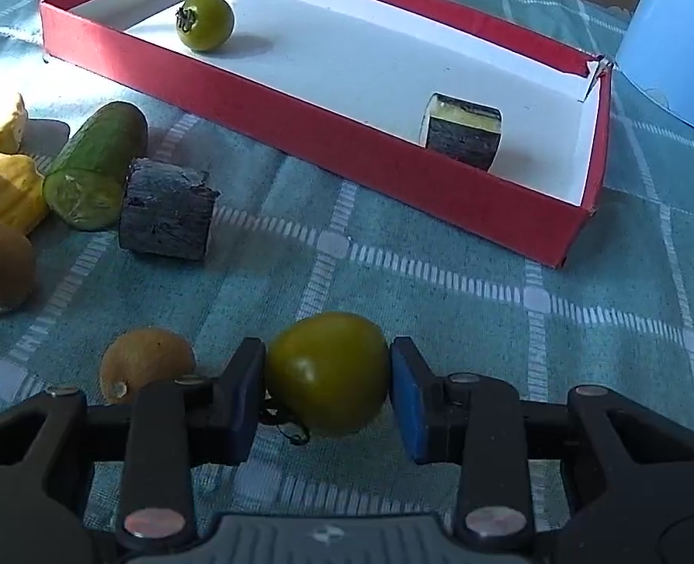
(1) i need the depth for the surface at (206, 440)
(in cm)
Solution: 9.2
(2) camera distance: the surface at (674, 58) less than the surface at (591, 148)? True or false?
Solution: False.
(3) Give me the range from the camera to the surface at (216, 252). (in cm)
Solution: 22.7
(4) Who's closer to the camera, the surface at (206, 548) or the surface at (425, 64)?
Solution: surface at (206, 548)
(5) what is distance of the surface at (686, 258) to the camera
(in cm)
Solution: 28.7
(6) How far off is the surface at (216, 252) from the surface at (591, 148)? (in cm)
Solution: 20.7
